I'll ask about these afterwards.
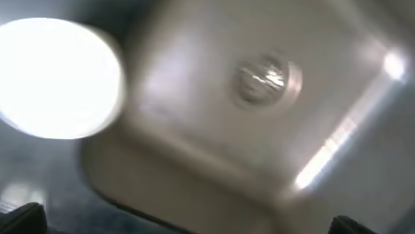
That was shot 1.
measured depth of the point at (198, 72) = 27.6 centimeters
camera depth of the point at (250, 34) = 27.5 centimeters
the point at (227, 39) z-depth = 27.1 centimeters
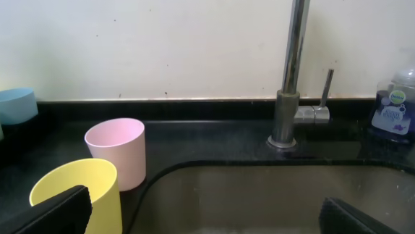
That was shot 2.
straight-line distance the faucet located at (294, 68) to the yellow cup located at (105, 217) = 34.1 centimeters
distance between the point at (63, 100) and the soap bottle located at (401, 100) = 71.6 centimeters
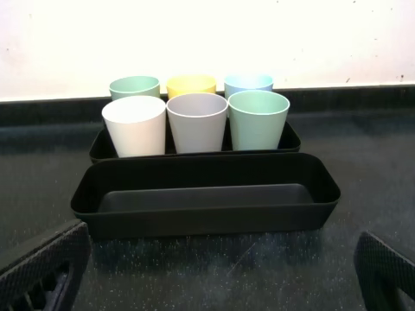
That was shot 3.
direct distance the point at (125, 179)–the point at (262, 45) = 33.3 centimeters
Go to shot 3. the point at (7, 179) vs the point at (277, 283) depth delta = 14.0 centimeters
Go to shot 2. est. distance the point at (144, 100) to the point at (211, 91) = 15.5 centimeters
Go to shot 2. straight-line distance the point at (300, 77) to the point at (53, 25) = 53.9 centimeters
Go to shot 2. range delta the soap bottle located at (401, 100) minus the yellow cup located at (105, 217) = 22.2 centimeters
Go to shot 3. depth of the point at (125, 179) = 34.5 centimeters
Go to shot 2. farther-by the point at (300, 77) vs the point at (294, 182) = 13.3 centimeters
